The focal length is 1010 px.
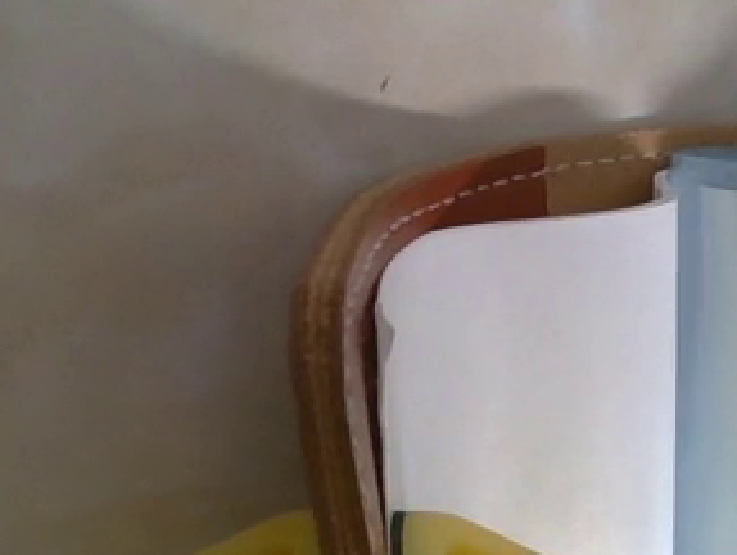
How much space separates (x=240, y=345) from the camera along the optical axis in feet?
0.328

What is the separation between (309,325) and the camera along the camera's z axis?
3.83 inches

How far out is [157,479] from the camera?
0.100 meters

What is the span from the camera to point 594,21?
0.359ft

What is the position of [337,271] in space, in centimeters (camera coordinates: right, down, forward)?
(-0.3, -0.1, 9.8)

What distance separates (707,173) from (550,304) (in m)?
0.023

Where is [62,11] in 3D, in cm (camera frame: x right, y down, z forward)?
(-2.6, -2.3, 8.4)

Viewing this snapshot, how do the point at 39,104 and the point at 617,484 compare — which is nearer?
the point at 39,104

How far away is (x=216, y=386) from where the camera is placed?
10.0 centimetres

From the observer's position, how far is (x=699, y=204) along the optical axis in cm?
11.4

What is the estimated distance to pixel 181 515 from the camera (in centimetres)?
10.2

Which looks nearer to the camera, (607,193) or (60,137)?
(60,137)

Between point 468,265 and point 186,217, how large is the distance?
0.031 meters

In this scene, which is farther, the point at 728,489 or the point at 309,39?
the point at 728,489

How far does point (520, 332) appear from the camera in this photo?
112 mm

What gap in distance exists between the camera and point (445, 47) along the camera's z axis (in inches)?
4.01

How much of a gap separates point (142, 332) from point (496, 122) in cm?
4.3

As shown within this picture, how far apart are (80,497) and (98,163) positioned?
3.2 cm

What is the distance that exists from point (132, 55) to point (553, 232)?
0.049m

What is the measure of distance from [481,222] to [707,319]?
0.032 m

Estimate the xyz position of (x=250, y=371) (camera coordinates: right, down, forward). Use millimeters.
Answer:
(-12, 9, 101)
